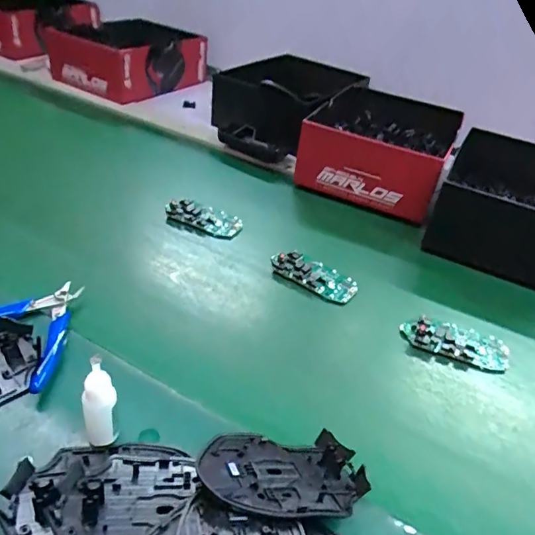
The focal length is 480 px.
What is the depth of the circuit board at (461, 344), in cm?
45.9
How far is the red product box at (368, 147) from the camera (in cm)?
71.4
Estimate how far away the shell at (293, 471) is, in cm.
31.5
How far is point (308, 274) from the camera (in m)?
0.513
